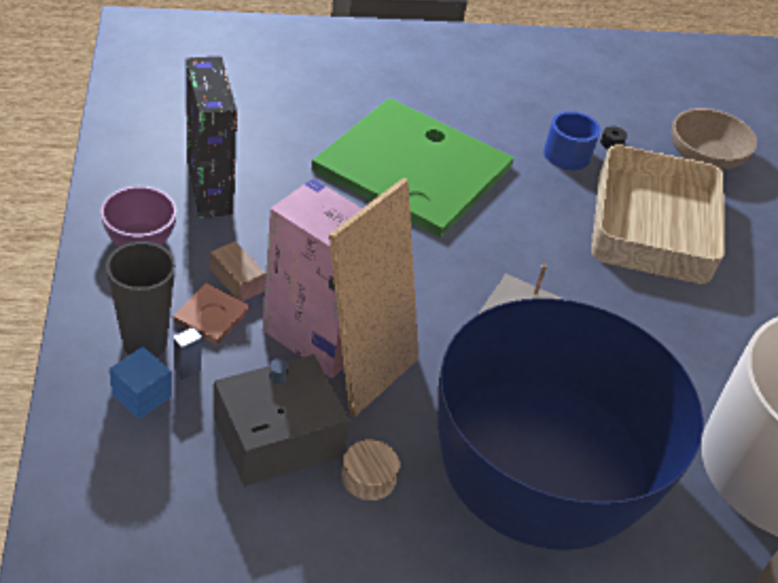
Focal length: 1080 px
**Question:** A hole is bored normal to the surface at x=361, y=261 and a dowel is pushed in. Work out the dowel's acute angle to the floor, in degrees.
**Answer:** roughly 14 degrees

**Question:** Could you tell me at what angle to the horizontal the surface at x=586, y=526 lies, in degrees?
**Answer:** roughly 80 degrees

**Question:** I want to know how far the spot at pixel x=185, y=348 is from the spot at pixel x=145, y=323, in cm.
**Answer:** roughly 4.7 centimetres

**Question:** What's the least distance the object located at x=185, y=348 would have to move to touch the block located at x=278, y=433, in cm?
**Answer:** roughly 5.7 centimetres

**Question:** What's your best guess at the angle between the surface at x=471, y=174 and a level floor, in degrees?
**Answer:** roughly 0 degrees

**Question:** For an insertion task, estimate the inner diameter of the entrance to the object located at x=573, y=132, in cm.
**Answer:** roughly 5.2 centimetres

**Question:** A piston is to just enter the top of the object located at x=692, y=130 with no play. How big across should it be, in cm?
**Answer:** roughly 9.9 centimetres

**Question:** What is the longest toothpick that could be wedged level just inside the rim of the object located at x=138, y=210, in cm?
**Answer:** roughly 7.7 centimetres

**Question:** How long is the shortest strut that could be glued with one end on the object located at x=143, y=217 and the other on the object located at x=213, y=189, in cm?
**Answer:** roughly 3.5 centimetres

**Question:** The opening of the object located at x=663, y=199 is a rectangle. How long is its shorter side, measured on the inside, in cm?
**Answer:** roughly 13.6 centimetres

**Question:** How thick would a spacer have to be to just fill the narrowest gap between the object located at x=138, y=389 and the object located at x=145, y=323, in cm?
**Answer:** roughly 1.4 centimetres

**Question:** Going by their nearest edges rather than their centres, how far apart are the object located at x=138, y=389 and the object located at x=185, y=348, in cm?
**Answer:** roughly 2.2 centimetres

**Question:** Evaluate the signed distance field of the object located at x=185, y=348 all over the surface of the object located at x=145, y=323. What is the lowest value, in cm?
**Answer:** roughly 2.0 centimetres

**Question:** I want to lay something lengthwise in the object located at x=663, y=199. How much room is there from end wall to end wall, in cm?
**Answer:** roughly 17.3 centimetres

